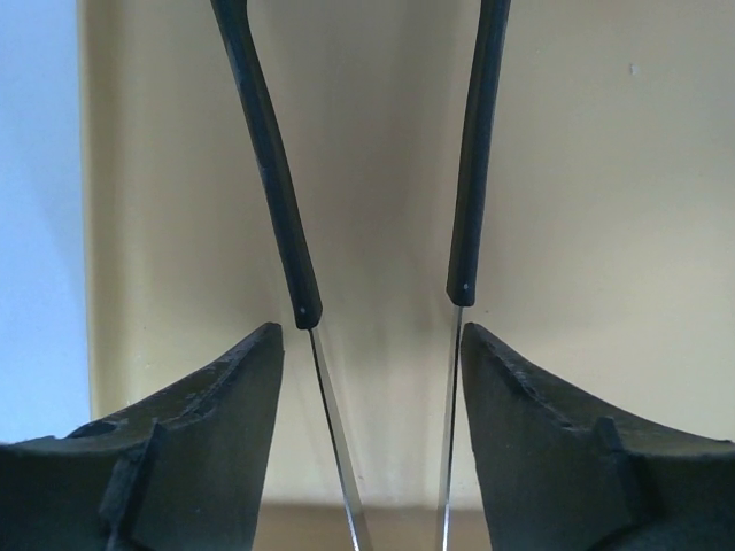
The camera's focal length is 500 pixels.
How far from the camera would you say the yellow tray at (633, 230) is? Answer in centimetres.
It's 15.2 centimetres away.
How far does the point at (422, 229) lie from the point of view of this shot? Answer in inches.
Estimated at 5.9 inches.
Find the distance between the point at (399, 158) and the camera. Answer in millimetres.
The point at (399, 158) sits about 147 millimetres away.
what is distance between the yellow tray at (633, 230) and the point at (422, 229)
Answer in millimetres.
roughly 66 millimetres
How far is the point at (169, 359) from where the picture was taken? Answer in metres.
The point at (169, 359) sits about 0.156 metres away.
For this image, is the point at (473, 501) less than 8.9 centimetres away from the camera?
No.
